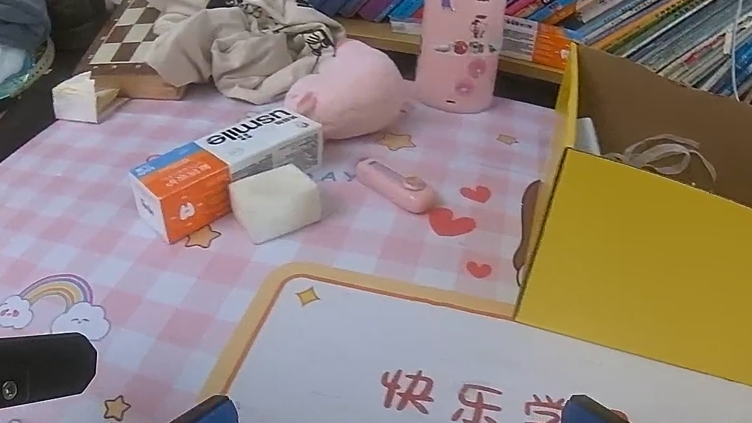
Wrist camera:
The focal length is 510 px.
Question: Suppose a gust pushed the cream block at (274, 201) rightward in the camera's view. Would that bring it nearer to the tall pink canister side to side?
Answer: Yes.

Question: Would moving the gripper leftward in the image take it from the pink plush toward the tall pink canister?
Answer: No.

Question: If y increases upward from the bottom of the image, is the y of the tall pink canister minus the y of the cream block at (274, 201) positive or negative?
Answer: Positive.

